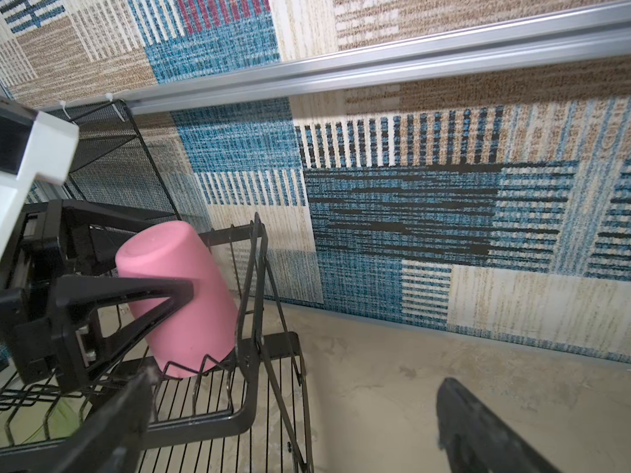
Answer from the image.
Prompt: What's the distance from the claw tips to the opaque pink tumbler? No need to be exact.
Response: Around 15 centimetres.

